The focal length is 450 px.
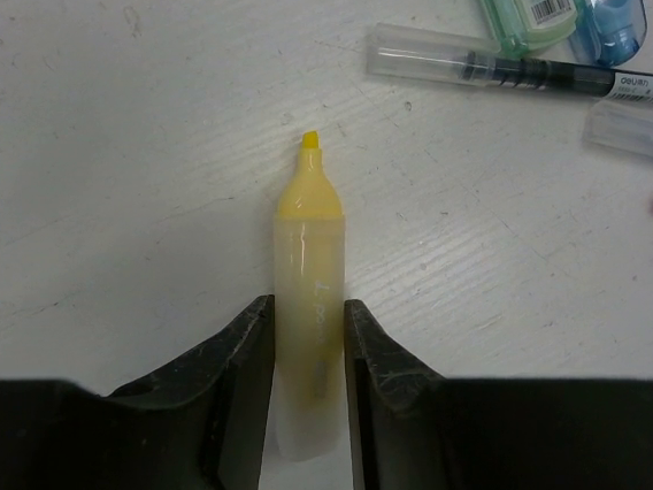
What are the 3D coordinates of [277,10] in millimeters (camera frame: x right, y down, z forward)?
(-15, -74, 143)

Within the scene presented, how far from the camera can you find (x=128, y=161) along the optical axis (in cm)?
14.1

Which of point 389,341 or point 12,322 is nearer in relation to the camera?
point 389,341

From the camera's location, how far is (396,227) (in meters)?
0.156

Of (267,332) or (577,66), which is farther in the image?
(577,66)

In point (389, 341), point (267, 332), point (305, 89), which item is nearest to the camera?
point (389, 341)

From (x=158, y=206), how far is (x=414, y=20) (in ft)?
0.339

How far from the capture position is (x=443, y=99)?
6.06 inches

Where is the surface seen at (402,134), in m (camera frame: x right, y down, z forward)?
(0.026, -0.037, 0.153)

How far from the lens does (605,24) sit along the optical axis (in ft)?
0.495

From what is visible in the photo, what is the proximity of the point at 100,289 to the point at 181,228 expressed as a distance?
0.032m

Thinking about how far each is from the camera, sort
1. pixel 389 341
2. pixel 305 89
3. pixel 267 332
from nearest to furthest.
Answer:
pixel 389 341 → pixel 267 332 → pixel 305 89

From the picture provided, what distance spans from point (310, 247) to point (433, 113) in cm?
6.4

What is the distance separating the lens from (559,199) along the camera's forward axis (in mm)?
164

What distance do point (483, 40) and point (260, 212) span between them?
3.65 inches

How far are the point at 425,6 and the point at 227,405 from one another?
138 mm

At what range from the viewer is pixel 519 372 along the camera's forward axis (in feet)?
0.552

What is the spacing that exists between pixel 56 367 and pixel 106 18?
0.110m

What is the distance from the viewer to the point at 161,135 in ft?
0.464

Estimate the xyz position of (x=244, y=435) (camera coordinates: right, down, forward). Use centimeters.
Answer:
(-1.7, 4.0, 9.2)

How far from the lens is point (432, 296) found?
0.160 m

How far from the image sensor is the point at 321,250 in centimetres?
13.5

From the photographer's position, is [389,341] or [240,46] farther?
[240,46]
